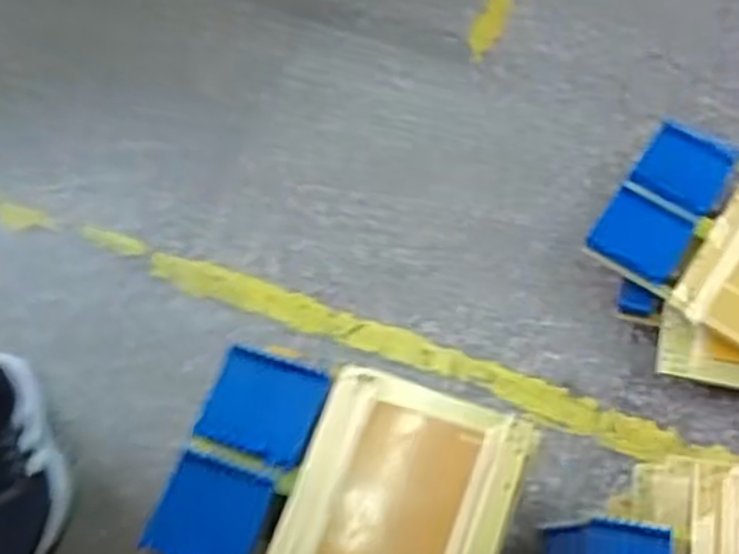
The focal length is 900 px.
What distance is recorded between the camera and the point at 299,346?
1.205m

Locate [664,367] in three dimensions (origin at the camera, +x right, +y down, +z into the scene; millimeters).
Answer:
(370, 113, 1107)

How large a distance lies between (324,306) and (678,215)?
0.477 m

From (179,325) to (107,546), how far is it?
292 mm

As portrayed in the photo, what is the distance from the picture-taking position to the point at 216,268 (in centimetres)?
125.8

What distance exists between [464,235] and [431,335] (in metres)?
0.161

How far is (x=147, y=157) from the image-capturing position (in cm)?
134.5

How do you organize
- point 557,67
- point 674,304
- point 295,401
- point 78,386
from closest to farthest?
1. point 295,401
2. point 674,304
3. point 78,386
4. point 557,67

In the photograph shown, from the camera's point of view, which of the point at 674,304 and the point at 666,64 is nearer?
the point at 674,304

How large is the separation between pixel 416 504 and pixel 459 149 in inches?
24.55

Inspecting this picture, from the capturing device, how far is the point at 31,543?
1095 mm

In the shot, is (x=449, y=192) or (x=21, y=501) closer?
(x=21, y=501)

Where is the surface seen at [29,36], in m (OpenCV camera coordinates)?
(-0.541, -0.384, 1.488)

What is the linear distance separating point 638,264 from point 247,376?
51.8cm

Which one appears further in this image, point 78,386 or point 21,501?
point 78,386

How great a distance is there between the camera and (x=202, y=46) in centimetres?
142.0

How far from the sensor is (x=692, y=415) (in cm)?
111.3

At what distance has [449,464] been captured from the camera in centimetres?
85.1

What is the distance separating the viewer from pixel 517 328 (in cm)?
117.4

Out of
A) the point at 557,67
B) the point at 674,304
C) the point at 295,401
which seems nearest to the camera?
the point at 295,401

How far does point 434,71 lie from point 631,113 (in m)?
0.301

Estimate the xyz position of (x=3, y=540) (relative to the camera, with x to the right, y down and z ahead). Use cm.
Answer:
(-43.0, 31.1, 108.6)

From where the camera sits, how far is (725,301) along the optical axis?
1075 millimetres
